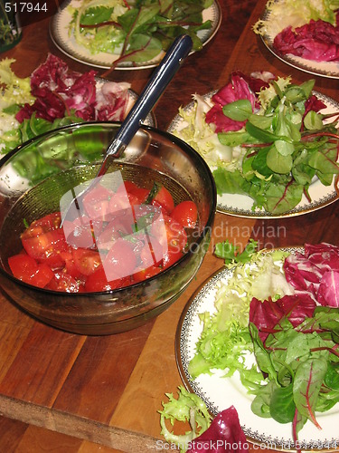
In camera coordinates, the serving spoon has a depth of 718 mm.
